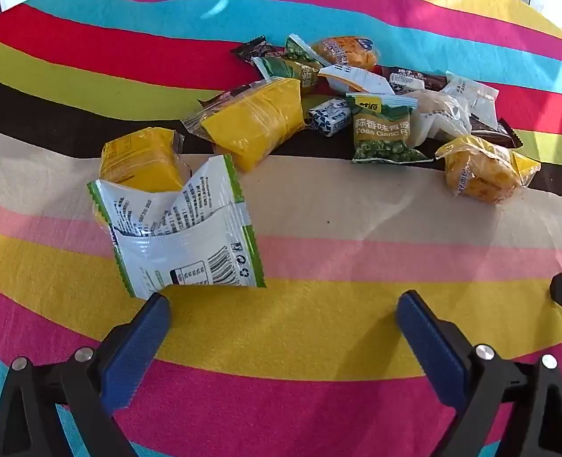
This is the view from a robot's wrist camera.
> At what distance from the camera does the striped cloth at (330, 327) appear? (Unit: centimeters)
around 10.9 centimeters
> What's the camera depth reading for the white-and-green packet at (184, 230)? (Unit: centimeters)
around 9.5 centimeters
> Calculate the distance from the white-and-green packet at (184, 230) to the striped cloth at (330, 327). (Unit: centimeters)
around 7.1 centimeters
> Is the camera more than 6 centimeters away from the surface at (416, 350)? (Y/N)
Y
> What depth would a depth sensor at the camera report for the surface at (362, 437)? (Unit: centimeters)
around 8.1 centimeters
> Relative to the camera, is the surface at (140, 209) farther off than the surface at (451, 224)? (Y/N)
N
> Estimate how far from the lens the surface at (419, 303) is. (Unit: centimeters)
around 9.3 centimeters
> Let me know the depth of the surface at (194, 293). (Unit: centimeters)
around 11.9 centimeters
